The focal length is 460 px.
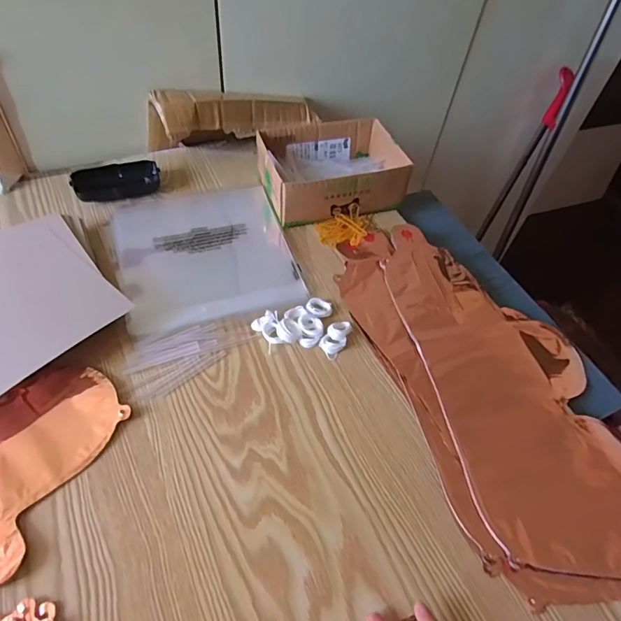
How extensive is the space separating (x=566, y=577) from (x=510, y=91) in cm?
106.4

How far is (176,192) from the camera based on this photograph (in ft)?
2.130

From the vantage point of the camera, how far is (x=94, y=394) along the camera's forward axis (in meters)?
0.446

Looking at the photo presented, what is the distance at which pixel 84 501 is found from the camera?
389 millimetres

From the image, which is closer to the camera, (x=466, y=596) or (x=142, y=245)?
(x=466, y=596)

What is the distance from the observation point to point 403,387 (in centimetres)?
47.7

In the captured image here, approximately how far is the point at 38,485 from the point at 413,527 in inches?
12.81

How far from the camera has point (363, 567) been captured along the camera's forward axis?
0.374 meters

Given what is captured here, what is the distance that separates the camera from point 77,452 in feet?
1.347

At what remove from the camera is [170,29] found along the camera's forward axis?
2.222 ft

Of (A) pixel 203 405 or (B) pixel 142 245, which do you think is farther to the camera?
(B) pixel 142 245

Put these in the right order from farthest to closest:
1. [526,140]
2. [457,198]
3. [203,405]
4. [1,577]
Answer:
1. [457,198]
2. [526,140]
3. [203,405]
4. [1,577]

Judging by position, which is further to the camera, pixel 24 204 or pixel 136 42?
pixel 136 42

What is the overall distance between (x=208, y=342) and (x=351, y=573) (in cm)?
25.8

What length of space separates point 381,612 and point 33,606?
26.0cm

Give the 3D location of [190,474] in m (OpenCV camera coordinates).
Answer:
(-0.108, 0.147, 0.409)

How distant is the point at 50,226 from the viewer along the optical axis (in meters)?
0.539

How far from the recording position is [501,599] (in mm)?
368

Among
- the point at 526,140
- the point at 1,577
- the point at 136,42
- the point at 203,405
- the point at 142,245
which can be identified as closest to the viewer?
the point at 1,577

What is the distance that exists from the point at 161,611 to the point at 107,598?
4.3 centimetres

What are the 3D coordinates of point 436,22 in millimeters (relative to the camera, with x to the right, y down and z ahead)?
(230, -525, 832)

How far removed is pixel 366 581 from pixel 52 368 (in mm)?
353

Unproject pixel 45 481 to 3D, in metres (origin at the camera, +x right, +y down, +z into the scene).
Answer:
(-0.229, 0.147, 0.393)
